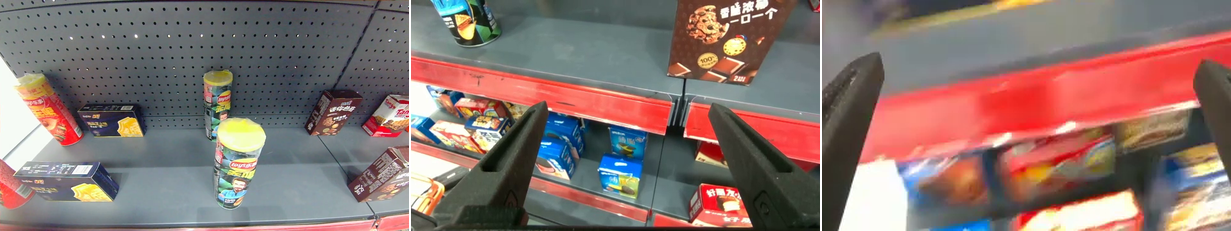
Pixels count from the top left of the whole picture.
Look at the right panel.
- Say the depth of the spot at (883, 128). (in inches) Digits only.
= 8.5
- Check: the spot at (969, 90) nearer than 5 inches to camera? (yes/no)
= No
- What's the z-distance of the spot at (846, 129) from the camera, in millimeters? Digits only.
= 95
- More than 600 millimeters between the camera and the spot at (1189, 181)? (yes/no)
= No
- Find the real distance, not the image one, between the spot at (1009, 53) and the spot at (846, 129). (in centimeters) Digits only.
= 13.5
